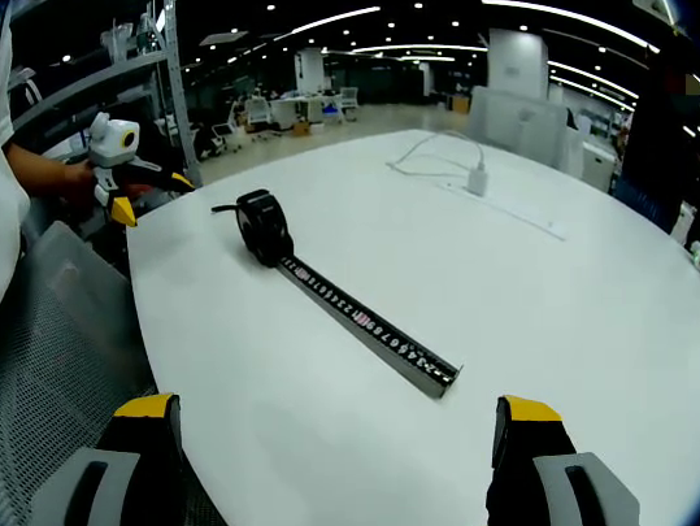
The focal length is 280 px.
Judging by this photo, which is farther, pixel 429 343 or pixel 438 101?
pixel 438 101

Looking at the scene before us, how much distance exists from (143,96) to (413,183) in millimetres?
2003

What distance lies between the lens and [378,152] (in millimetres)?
751

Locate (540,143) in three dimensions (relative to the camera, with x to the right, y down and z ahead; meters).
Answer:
(0.778, -0.479, 0.839)

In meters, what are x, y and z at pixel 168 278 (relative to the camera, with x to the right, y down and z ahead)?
(-0.247, 0.022, 0.317)

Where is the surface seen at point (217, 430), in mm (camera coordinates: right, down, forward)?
(-102, 132, 168)

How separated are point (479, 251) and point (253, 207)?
303 mm

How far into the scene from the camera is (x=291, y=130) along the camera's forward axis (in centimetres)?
379.6

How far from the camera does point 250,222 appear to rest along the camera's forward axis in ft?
1.048

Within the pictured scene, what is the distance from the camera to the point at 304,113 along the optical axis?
3.745 meters

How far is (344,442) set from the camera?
0.169 m

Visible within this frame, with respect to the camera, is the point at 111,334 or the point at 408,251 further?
the point at 408,251

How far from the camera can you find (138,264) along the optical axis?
1.134 feet

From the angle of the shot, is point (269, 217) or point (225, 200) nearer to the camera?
point (269, 217)

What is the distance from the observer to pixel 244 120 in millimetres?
3750

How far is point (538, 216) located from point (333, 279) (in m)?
0.431

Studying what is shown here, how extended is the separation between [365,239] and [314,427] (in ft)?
0.845

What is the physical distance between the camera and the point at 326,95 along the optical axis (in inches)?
155.36

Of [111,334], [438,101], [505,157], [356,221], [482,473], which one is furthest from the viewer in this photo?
[438,101]

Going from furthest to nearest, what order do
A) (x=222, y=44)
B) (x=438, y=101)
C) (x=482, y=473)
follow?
(x=438, y=101)
(x=222, y=44)
(x=482, y=473)

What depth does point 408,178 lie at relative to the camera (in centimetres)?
57.6

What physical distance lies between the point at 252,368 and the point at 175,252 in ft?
0.852

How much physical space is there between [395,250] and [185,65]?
5.589m
